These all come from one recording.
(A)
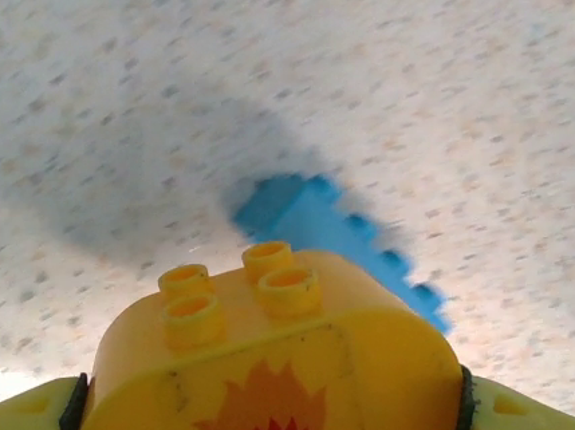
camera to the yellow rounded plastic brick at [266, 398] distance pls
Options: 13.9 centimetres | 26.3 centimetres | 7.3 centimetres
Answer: 7.3 centimetres
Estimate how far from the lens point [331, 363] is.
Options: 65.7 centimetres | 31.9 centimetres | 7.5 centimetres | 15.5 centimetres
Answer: 7.5 centimetres
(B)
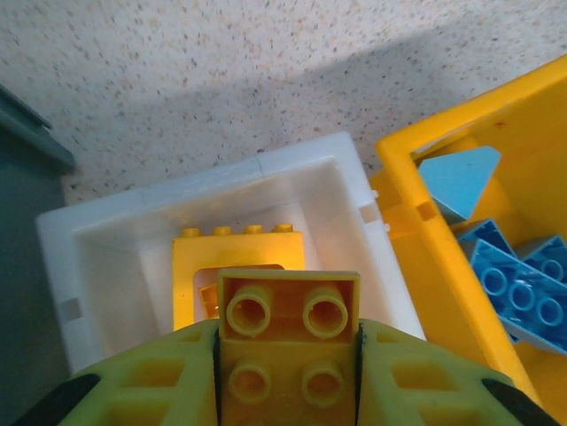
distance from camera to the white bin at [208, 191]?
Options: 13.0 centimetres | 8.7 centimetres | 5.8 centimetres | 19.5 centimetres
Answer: 13.0 centimetres
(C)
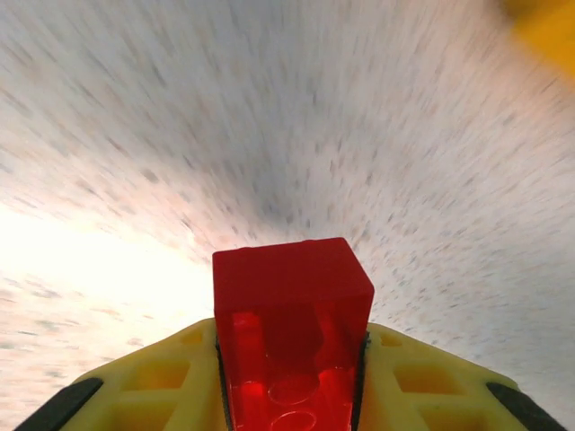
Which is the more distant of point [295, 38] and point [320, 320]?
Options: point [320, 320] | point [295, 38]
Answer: point [295, 38]
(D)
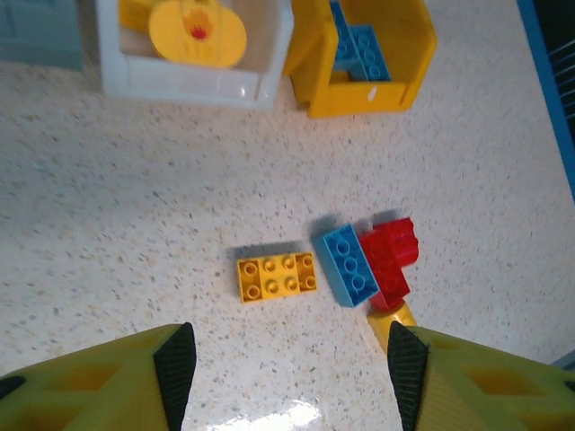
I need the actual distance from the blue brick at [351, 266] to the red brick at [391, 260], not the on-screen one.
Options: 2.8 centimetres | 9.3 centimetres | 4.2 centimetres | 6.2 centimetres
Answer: 4.2 centimetres
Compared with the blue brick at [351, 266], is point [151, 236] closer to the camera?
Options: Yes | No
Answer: Yes
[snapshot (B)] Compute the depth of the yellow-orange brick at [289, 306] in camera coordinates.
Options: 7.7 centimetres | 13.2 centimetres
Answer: 7.7 centimetres
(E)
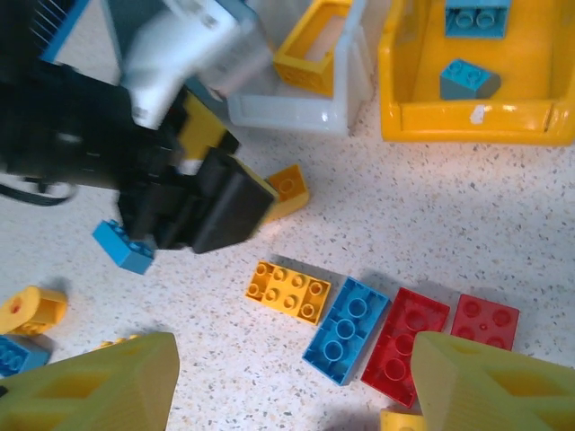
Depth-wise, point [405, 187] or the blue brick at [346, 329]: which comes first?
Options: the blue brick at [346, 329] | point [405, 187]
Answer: the blue brick at [346, 329]
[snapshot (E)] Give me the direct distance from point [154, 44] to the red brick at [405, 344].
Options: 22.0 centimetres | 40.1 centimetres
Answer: 22.0 centimetres
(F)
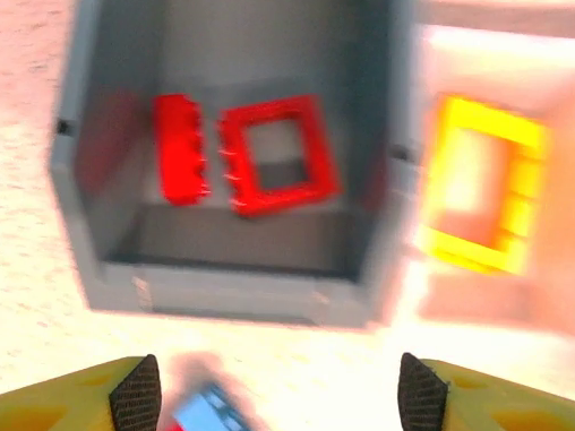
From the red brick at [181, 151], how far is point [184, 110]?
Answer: 2.6 centimetres
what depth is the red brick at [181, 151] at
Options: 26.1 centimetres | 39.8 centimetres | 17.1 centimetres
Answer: 26.1 centimetres
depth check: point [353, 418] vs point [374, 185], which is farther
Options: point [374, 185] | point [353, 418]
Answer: point [353, 418]
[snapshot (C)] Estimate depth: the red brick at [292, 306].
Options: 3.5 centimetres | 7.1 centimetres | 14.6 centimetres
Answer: 7.1 centimetres
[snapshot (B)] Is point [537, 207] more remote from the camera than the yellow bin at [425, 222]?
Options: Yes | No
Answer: Yes
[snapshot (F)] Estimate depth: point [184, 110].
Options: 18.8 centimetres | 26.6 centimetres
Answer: 26.6 centimetres
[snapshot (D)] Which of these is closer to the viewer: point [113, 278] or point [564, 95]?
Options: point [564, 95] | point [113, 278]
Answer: point [113, 278]
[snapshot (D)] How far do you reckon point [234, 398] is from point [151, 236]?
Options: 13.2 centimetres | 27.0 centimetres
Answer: 13.2 centimetres
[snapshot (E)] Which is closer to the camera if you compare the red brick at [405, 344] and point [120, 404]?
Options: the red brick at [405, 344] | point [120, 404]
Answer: point [120, 404]
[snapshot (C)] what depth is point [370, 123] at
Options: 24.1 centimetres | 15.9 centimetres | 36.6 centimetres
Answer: 15.9 centimetres
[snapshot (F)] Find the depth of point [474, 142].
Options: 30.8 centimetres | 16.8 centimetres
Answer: 30.8 centimetres
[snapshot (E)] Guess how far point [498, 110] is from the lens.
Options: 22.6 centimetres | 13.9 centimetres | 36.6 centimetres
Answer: 22.6 centimetres
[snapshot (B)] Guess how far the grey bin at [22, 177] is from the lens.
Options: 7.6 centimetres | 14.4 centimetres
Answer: 14.4 centimetres
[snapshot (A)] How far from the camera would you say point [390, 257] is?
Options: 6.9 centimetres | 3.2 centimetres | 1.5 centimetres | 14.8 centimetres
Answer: 14.8 centimetres
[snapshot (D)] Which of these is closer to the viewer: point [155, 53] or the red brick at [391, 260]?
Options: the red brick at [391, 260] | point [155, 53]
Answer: point [155, 53]
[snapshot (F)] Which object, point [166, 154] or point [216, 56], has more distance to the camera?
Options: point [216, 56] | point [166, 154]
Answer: point [216, 56]
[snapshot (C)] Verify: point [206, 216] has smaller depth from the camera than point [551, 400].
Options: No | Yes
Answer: Yes
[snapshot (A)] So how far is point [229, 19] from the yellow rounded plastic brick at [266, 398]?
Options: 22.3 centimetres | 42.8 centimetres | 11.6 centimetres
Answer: 11.6 centimetres
